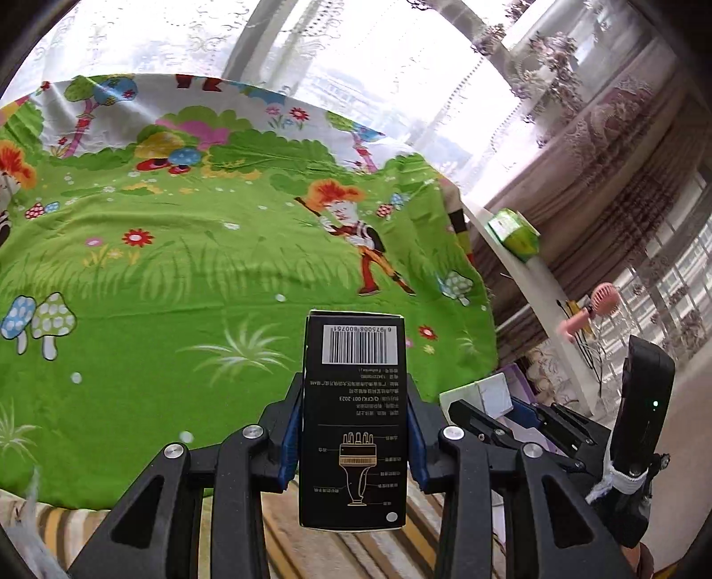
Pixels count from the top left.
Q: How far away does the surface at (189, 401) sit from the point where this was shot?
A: 19 centimeters
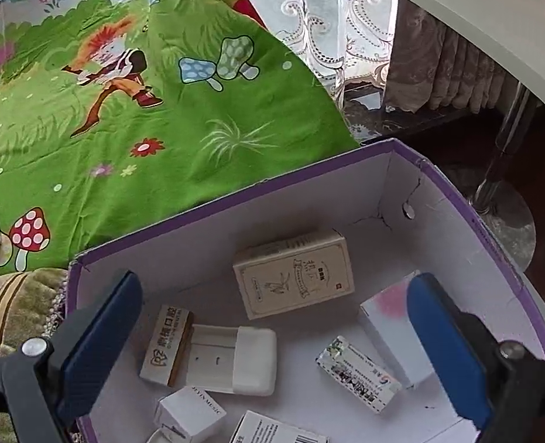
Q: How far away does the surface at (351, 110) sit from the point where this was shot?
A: 110 centimeters
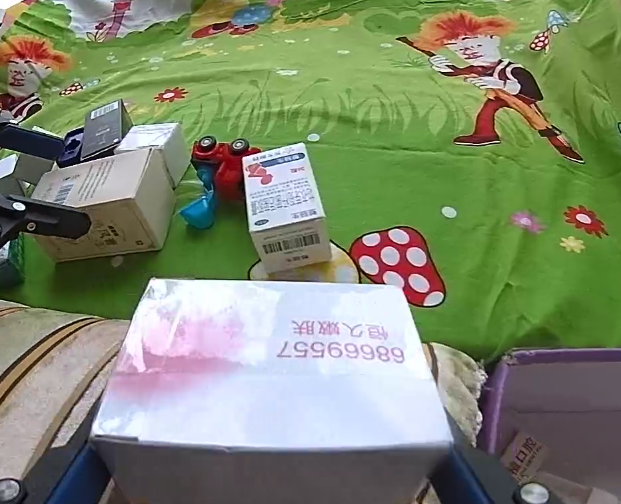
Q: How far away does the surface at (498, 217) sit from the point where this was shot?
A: 25 centimeters
